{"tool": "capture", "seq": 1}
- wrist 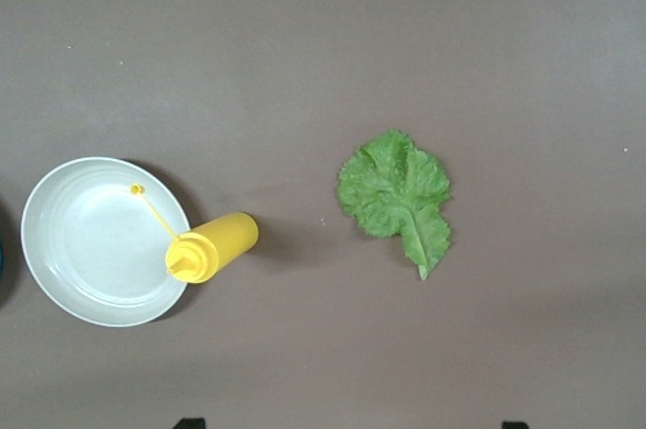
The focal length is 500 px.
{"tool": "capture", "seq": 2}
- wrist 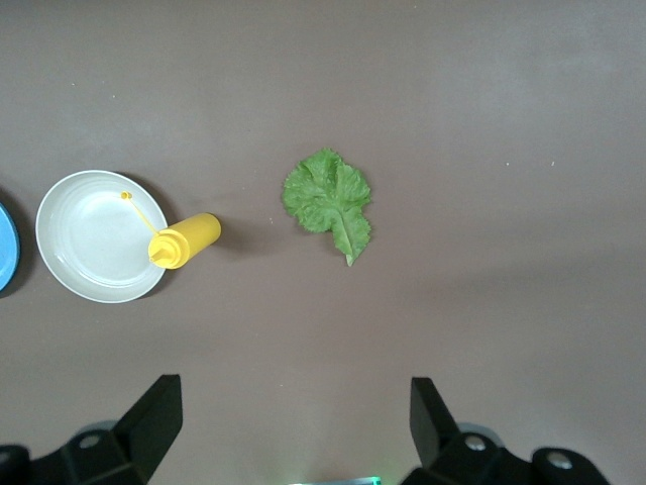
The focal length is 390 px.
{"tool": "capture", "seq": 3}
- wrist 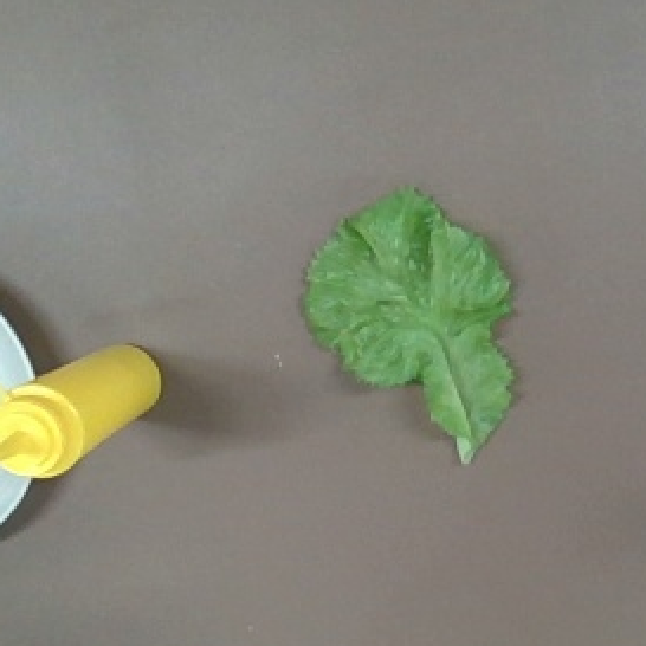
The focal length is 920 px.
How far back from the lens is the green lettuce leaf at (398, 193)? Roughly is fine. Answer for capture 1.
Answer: 560 millimeters from the camera.
